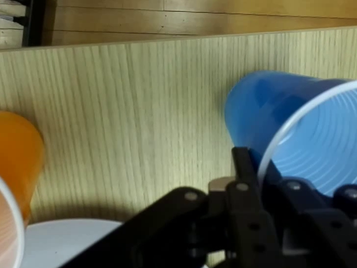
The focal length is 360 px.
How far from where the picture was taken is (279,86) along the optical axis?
184 mm

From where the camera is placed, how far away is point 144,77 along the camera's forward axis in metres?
0.259

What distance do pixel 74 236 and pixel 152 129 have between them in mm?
104

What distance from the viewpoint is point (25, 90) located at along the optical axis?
0.825 ft

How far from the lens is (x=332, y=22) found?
1000mm

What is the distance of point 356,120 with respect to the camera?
0.206 metres

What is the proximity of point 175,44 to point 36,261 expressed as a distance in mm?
199

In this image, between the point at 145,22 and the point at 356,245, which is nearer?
the point at 356,245

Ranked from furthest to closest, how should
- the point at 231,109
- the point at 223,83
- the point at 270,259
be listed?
the point at 223,83 → the point at 231,109 → the point at 270,259

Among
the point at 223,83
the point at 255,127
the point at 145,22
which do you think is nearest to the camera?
the point at 255,127

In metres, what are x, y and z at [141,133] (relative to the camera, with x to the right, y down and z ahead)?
(-0.027, -0.001, 0.270)

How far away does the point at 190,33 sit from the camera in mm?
963

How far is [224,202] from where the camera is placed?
4.80 inches

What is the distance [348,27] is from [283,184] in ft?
0.632

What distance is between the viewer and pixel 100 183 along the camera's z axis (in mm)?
276

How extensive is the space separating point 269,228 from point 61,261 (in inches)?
9.36

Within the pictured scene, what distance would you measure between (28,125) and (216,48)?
0.467 feet

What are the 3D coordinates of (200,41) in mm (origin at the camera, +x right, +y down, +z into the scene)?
(16, -67, 257)

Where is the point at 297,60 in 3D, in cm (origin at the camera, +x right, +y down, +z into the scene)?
(9.0, -5.5, 27.0)

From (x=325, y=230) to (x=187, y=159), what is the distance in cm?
18.9

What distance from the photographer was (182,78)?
0.861 feet

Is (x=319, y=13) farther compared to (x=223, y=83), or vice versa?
(x=319, y=13)

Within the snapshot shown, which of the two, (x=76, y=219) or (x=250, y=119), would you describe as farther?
(x=76, y=219)
